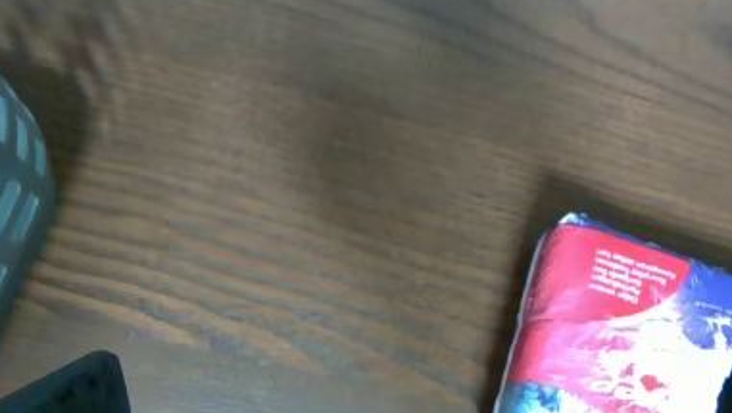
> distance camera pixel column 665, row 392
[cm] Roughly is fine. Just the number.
26
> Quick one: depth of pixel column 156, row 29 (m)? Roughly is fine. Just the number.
0.36
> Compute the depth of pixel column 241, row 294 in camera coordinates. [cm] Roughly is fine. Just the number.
33
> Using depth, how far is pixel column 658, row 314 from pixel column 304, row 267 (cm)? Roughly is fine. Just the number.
17
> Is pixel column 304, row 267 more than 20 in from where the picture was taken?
No
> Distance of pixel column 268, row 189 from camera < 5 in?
No
